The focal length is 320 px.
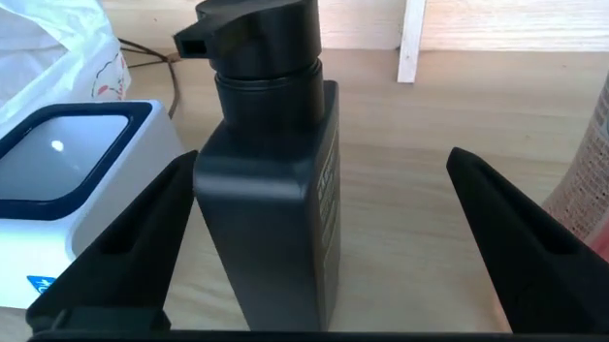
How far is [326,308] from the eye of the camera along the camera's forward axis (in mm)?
128

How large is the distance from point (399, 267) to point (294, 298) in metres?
0.09

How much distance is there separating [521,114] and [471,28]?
0.526 feet

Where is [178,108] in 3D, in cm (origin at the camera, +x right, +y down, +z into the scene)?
(-14.5, -7.1, 36.7)

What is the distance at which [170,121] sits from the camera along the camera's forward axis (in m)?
0.21

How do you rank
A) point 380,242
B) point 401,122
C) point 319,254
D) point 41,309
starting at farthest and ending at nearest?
1. point 401,122
2. point 380,242
3. point 319,254
4. point 41,309

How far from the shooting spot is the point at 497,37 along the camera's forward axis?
38.9cm

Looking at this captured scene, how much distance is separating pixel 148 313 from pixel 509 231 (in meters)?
0.09

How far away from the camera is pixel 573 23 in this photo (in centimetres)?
35.9

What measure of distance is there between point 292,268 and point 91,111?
19.2 cm

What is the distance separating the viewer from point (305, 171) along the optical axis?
0.09 metres

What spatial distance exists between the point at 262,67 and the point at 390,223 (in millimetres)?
160

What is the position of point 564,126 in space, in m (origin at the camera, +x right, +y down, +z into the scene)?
(0.220, -0.038, 0.269)

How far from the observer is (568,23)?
36.0cm

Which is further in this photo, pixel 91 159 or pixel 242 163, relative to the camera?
pixel 91 159

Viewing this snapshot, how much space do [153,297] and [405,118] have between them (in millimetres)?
274

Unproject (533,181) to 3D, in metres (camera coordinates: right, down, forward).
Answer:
(0.163, 0.008, 0.226)

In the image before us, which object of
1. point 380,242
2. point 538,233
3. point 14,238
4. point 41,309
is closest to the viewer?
point 41,309

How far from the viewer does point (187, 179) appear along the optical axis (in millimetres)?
109

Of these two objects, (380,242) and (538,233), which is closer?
(538,233)

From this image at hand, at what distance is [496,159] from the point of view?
0.25 m

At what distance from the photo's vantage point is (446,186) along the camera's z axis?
23.0 centimetres
